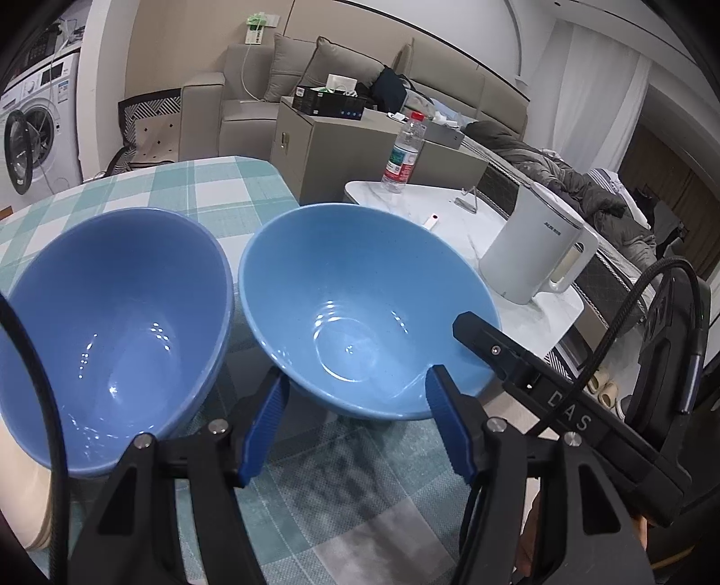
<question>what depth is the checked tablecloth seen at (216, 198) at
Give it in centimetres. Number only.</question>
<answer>32.5</answer>
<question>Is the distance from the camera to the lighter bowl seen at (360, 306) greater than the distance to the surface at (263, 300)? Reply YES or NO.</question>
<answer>YES</answer>
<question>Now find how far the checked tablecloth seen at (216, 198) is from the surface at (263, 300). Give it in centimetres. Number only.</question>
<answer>25.4</answer>
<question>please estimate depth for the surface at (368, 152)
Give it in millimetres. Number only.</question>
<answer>697</answer>
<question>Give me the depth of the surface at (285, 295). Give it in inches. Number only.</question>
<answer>7.4</answer>
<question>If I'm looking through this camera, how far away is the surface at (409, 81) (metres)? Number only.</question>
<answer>1.453</answer>
